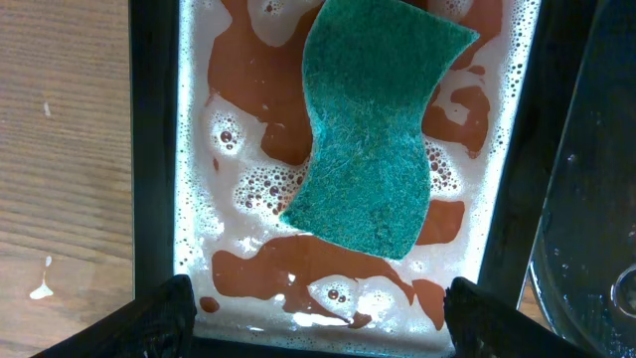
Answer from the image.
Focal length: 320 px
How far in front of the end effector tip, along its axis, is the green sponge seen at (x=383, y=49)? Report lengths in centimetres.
7.9

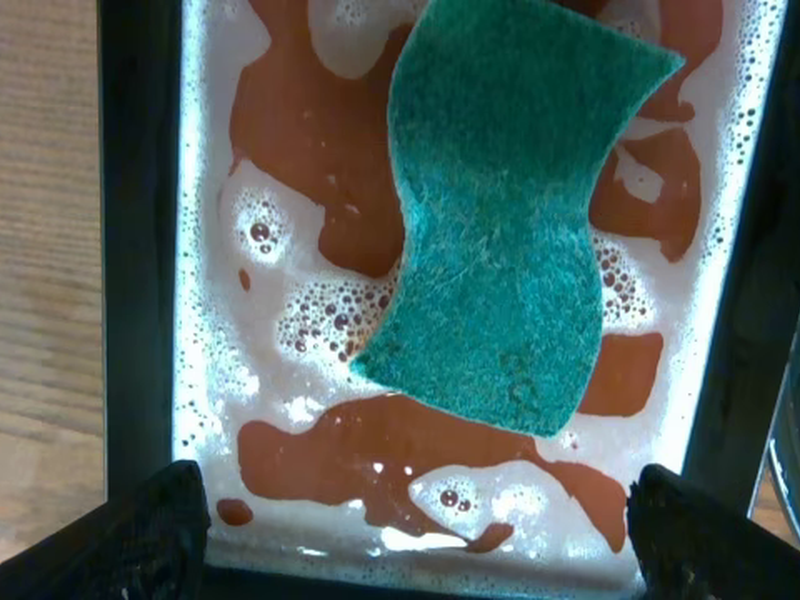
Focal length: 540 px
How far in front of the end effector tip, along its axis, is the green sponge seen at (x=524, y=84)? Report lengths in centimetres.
8.0

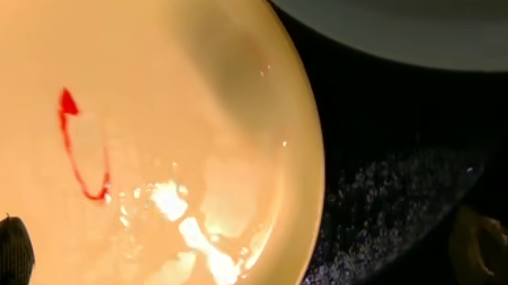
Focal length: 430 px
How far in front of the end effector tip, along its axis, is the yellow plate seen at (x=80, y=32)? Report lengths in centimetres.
8.7

